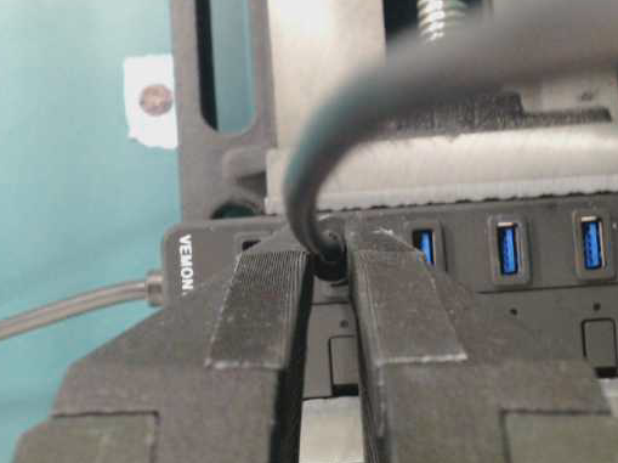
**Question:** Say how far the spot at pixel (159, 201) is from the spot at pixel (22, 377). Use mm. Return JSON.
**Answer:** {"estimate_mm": 71}

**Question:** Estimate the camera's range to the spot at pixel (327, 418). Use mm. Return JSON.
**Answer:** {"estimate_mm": 191}

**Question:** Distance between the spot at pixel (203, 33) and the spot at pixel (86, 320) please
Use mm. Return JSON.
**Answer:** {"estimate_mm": 99}

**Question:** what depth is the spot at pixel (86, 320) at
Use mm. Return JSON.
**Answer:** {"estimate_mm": 253}

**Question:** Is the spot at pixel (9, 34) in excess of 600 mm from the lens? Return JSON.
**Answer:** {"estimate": false}

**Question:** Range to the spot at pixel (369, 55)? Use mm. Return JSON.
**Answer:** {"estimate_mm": 225}

